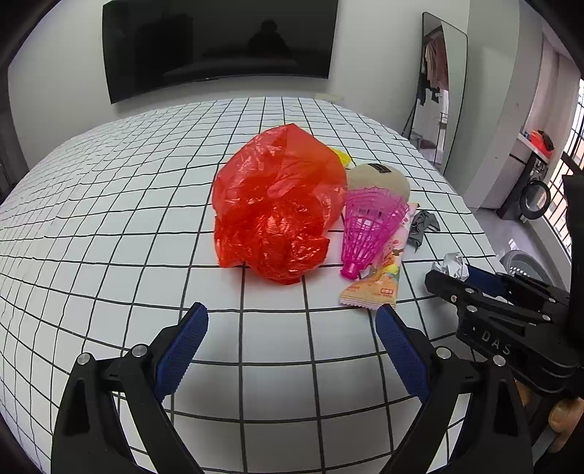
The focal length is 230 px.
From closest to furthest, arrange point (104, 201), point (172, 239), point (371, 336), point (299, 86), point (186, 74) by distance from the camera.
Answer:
point (371, 336)
point (172, 239)
point (104, 201)
point (186, 74)
point (299, 86)

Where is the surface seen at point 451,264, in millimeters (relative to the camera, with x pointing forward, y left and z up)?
(153, -134, -18)

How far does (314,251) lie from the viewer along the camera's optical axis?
0.151m

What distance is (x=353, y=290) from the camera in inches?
6.05

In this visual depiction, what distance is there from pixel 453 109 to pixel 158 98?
6.568ft

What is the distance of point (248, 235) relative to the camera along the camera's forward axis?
140mm

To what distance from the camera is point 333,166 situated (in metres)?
0.176

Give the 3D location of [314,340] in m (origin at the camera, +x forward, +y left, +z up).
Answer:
(0.141, -0.015, -0.065)

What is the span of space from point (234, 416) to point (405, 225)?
0.626 ft

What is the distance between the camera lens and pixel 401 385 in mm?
119

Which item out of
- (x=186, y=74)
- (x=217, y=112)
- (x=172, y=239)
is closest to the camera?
(x=172, y=239)

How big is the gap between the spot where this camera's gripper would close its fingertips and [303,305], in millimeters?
30

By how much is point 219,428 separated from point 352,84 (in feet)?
5.150

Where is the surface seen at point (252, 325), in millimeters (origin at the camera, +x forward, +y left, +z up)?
(145, 27, -56)

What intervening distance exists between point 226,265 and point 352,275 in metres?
0.094

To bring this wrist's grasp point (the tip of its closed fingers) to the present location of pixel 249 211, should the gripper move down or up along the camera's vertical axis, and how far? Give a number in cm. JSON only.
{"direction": "up", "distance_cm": 5.5}

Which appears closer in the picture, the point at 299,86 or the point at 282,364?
the point at 282,364

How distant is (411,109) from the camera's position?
3.948ft

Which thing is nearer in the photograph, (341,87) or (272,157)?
(272,157)

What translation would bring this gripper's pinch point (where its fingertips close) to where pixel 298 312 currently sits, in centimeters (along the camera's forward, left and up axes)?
(2.3, -0.5, -1.4)

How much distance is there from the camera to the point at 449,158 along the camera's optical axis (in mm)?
1344

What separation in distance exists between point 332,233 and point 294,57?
126.7 cm

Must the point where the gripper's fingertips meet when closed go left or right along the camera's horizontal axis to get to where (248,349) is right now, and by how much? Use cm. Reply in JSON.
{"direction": "left", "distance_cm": 2.9}

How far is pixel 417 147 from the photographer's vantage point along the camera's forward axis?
1.295 m

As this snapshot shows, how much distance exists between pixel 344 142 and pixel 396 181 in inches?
7.10

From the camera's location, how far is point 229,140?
32.8 cm

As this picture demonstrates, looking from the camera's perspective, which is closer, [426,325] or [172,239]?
[426,325]
